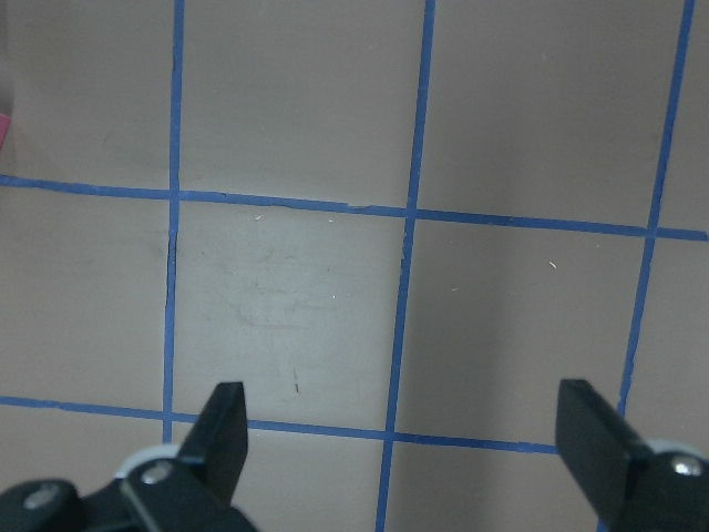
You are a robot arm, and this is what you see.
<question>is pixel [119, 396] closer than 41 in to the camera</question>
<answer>Yep</answer>
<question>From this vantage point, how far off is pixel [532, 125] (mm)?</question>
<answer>Approximately 502 mm</answer>
